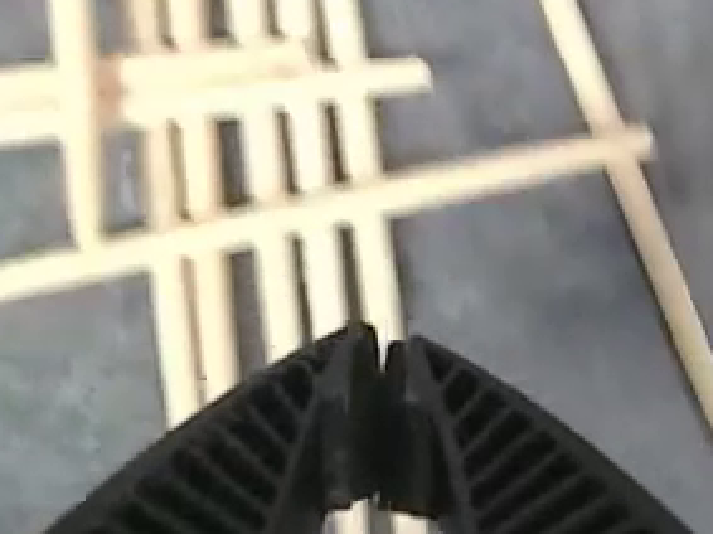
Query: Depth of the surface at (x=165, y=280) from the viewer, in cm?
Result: 18.7cm
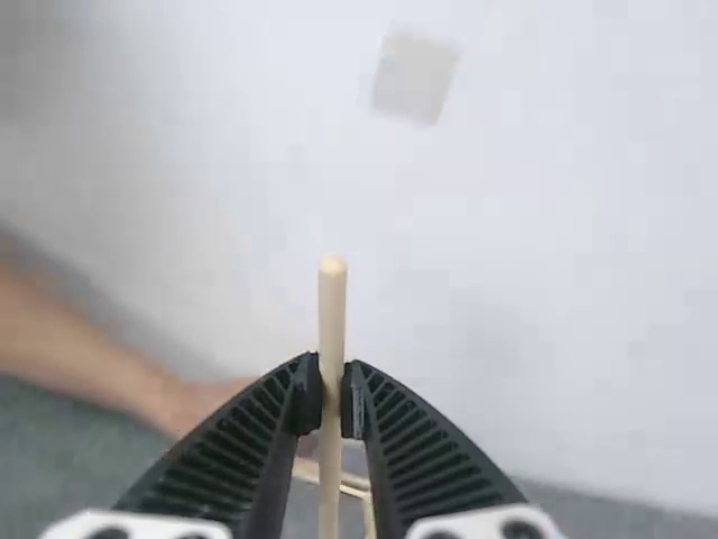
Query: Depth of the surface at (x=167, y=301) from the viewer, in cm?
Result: 48.8cm
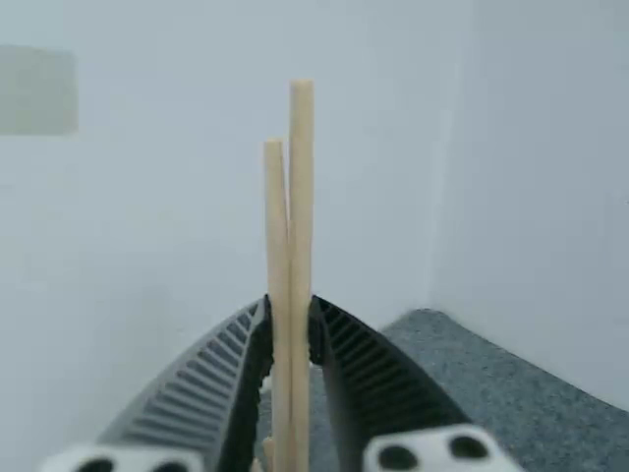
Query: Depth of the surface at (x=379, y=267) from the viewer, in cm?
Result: 63.2cm
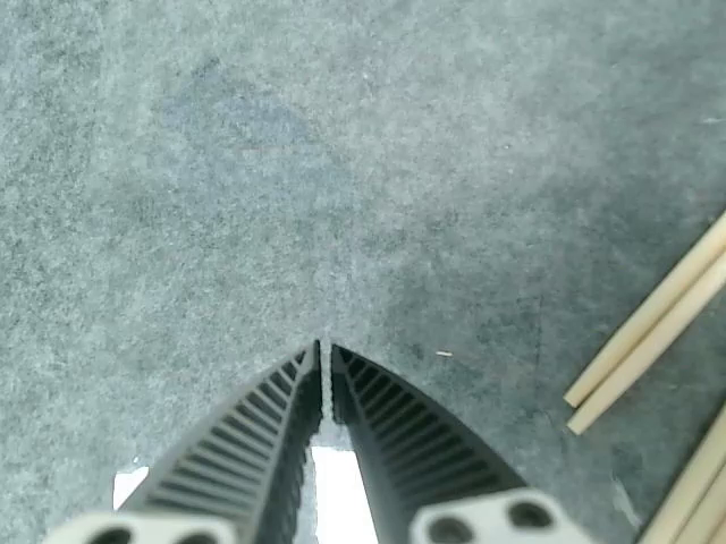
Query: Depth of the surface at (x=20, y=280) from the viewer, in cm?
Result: 20.0cm
